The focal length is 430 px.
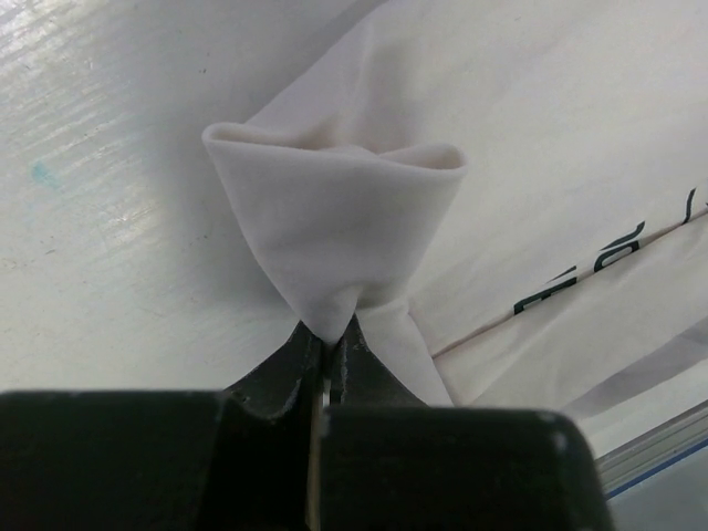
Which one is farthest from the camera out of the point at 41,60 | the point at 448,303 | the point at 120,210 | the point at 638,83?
the point at 448,303

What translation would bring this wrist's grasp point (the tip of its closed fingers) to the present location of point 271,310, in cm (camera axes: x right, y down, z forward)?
(-2.2, -0.3, 0.1)

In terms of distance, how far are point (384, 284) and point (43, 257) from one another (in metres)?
0.10

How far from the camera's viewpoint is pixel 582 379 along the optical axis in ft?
0.71

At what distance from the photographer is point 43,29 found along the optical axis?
0.290 feet

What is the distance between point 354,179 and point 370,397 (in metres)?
0.06

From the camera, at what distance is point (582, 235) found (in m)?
0.17

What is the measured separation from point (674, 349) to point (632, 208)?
122 millimetres

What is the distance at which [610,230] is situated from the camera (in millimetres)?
174

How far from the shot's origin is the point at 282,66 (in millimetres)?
106

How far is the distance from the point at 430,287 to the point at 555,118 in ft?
0.23

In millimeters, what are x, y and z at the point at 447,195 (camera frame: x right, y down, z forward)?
(29, -22, 131)

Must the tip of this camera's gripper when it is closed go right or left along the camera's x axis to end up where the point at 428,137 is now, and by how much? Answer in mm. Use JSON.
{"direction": "right", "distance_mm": 28}

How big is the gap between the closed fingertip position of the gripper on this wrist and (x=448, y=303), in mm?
50

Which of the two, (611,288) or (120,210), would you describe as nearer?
(120,210)

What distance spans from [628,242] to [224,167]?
16.7 cm

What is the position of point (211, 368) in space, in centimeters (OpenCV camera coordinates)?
(-5.1, 3.7, 15.8)

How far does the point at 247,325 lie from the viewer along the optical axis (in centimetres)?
15.1

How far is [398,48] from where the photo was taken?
0.11 m

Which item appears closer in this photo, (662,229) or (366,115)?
(366,115)

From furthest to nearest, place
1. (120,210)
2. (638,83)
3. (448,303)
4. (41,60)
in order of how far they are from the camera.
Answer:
(448,303) → (638,83) → (120,210) → (41,60)

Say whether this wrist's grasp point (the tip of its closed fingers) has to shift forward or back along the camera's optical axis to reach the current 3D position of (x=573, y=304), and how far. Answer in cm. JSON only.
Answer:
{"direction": "forward", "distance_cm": 4.0}

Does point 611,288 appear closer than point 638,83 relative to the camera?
No

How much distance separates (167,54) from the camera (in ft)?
0.32

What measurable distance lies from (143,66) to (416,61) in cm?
6.7

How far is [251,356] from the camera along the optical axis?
0.16m

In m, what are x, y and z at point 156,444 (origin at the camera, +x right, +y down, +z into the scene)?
(-0.014, 0.013, 0.031)
